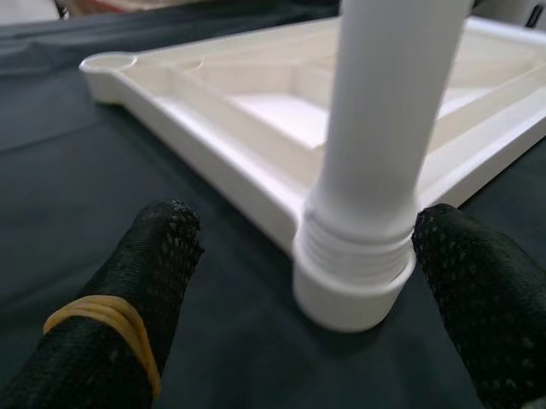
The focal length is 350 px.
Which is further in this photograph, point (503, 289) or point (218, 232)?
point (218, 232)

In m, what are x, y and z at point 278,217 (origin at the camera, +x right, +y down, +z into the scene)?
(0.002, 0.009, 0.177)

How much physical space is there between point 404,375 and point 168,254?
0.367 ft

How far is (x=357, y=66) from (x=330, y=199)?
0.044 m

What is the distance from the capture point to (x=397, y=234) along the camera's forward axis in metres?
0.112

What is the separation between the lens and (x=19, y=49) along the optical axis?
1.500 ft

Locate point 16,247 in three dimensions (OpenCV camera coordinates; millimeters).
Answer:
(-142, 27, 188)

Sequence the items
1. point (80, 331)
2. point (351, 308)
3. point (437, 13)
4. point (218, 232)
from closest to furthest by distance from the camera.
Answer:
point (80, 331)
point (437, 13)
point (351, 308)
point (218, 232)

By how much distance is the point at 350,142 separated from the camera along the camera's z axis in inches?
3.85

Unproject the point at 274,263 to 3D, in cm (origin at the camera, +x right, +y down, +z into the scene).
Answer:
(0.0, 3.4, 18.1)

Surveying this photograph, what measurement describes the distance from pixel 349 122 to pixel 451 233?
0.039 m

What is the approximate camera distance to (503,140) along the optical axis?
0.236 meters

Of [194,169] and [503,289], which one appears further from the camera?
[194,169]

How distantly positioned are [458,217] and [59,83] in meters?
0.430

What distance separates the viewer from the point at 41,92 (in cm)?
35.8

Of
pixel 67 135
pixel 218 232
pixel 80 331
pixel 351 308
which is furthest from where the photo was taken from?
pixel 67 135

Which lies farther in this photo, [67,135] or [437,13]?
[67,135]

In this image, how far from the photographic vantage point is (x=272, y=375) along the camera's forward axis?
0.136m

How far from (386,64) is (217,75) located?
300 mm

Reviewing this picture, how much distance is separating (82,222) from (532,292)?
0.706ft

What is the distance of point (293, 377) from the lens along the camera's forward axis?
0.446ft

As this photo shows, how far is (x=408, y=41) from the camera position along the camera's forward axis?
0.257 ft

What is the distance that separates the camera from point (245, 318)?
15.6 cm
